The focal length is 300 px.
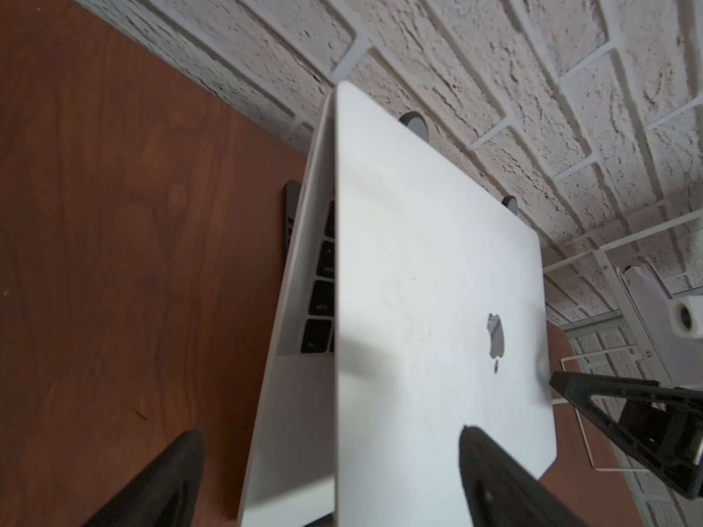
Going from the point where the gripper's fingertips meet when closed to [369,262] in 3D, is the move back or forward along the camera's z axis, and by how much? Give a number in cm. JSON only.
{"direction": "forward", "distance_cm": 3.7}

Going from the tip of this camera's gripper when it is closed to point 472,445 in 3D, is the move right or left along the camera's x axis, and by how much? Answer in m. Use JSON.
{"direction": "right", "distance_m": 0.041}

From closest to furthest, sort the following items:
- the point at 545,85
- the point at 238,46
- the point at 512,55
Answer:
the point at 238,46 → the point at 512,55 → the point at 545,85

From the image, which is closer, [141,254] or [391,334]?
[391,334]

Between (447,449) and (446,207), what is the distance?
129 millimetres

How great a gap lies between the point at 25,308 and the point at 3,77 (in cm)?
14.0

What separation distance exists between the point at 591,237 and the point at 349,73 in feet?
1.66

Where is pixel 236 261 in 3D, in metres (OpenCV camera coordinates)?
(-0.089, -0.001, 0.223)

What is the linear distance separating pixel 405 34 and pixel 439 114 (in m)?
0.09

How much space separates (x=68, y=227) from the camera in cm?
15.9

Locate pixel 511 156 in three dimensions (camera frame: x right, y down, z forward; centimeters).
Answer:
(20.2, -12.7, 39.2)

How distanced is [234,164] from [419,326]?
21.0cm

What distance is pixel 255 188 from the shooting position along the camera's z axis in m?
0.27

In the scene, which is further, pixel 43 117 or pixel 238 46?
pixel 238 46

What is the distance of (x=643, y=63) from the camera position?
312 millimetres

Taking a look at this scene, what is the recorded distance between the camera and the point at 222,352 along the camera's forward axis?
188mm

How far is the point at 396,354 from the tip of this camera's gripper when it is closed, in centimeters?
5.0

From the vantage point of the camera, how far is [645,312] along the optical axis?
39.6cm

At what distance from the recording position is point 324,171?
14.1cm

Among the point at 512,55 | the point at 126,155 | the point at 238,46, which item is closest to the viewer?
the point at 126,155

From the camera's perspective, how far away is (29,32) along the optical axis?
0.19m

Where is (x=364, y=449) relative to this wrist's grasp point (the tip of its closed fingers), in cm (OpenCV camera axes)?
(1.1, 1.3, 1.7)

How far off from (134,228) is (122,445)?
0.388 feet

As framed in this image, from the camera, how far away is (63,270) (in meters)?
0.15

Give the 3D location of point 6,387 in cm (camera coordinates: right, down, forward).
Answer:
(-15.2, 5.1, 11.9)

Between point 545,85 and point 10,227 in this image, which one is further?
point 545,85

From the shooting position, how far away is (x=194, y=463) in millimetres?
83
